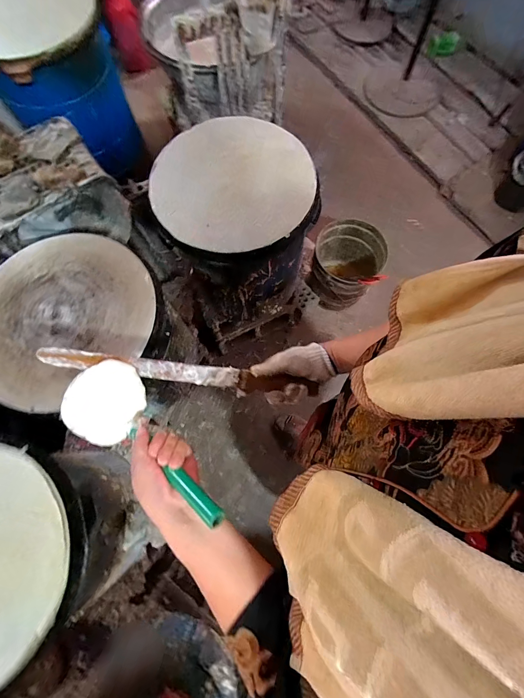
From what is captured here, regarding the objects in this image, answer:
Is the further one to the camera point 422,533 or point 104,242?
point 104,242

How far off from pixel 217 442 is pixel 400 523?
1.230 meters

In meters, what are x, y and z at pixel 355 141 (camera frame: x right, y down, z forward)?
(0.432, -0.964, 1.473)

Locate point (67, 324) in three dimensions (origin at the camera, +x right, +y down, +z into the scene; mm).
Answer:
(-384, -48, 626)

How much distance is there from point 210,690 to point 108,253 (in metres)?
0.940

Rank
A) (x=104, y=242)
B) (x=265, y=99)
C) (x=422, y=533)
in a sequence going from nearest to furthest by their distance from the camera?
(x=422, y=533)
(x=104, y=242)
(x=265, y=99)

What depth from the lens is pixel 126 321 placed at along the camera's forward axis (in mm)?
637

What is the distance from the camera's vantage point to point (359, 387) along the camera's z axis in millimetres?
251

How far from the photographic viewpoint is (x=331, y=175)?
1.520m

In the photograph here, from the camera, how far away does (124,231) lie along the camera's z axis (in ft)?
2.973

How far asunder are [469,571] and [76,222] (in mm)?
1117

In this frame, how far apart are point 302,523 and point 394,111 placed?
181.8 centimetres

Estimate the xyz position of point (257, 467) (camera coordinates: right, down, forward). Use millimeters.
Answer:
(-17, 493, 1320)

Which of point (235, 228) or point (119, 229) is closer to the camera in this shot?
point (235, 228)

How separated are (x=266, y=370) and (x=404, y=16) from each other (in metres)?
1.828

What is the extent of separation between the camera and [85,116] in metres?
0.952

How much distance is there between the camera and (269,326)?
143.7cm

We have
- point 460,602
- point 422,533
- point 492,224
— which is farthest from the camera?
point 492,224

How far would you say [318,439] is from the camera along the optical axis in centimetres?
51.2

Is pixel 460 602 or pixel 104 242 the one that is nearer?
pixel 460 602

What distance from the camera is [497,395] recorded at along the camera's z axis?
0.159 metres

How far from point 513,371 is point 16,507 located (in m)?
0.723

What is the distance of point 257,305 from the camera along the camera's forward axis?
0.948 metres
